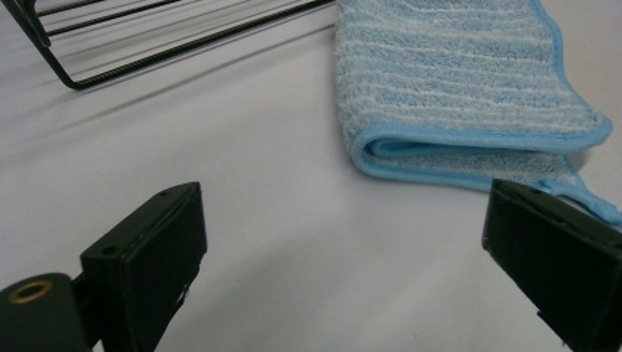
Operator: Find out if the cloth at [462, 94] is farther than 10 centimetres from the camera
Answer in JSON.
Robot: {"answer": true}
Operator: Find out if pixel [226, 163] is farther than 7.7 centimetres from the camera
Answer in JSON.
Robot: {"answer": true}
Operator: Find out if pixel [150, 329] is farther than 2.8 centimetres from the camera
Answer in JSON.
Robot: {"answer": true}
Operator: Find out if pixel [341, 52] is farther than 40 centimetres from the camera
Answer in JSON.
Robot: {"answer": false}
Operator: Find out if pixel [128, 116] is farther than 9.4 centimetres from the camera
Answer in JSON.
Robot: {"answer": true}
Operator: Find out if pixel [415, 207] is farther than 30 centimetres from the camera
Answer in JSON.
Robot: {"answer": false}
